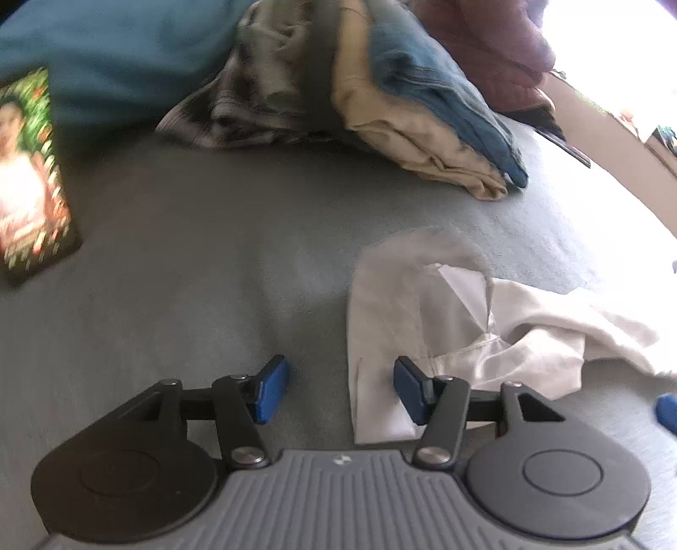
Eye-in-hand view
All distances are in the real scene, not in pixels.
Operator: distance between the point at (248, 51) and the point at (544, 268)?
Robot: 31.3 cm
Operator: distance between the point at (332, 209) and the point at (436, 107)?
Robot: 10.6 cm
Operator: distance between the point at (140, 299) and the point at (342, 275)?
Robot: 11.4 cm
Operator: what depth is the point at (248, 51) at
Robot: 19.2 cm
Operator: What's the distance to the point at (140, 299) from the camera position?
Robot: 13.9 cm
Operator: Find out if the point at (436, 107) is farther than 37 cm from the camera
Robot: nope
